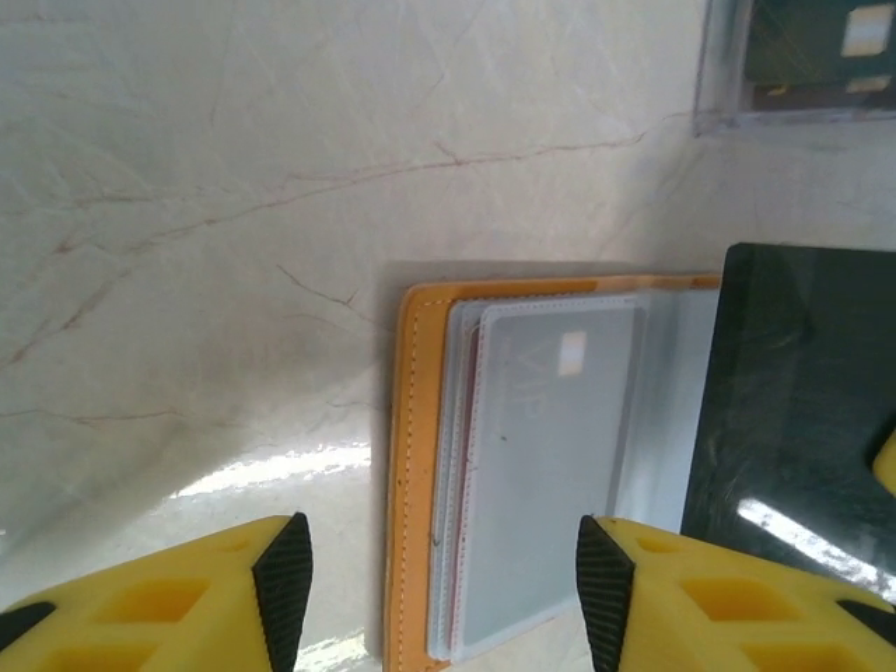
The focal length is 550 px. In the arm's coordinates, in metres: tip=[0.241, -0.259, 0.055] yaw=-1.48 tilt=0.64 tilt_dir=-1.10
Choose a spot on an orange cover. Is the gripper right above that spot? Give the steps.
Orange cover: at (427, 304)
Going straight down, the gripper lands at: (347, 462)
Offset right in the picture ≈ 0.016 m
Offset up in the picture ≈ 0.035 m
Picture right, in the arm's axes = (cos(yaw), sin(yaw)) = (cos(-1.48), sin(-1.48)) = (0.091, -0.996)
Picture up, in the arm's axes = (-sin(yaw), cos(yaw)) = (0.996, 0.091)
Move = offset right × picture right + offset up × picture up = 0.016 × (0.091, -0.996) + 0.035 × (0.996, 0.091) = (0.036, -0.013) m
Goal = tip + move = (0.241, -0.259) + (0.036, -0.013) = (0.277, -0.272) m
Distance to move = √(0.036² + (-0.013)²) = 0.038 m
Lined up (within 0.02 m)? 0.038 ≥ 0.02, so no
